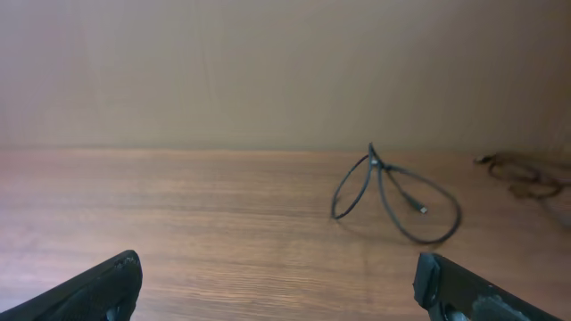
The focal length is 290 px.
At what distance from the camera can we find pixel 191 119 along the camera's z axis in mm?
645

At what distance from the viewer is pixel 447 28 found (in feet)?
1.72

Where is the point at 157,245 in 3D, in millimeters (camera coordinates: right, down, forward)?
(-163, 112, 375)

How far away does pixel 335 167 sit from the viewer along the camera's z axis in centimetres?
55.6

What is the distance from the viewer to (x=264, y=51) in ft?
1.87

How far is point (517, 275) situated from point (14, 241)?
63.0 centimetres

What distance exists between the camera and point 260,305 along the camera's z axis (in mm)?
291

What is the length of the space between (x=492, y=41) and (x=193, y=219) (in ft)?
2.00

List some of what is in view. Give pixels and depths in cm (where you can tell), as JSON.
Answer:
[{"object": "looped cable", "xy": [393, 193]}, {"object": "pale wall", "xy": [268, 72], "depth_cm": 58.7}]

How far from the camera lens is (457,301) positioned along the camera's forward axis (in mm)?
75

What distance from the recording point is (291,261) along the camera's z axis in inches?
13.50

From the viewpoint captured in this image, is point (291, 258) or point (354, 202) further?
point (354, 202)

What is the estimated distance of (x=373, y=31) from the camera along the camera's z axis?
1.763 ft

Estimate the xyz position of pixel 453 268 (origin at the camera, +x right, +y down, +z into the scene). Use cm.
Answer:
(4.7, 3.0, 7.9)

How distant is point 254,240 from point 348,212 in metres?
0.14

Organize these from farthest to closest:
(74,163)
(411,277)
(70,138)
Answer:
1. (70,138)
2. (74,163)
3. (411,277)

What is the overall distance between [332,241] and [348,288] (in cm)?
7.5

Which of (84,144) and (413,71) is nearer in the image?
(413,71)
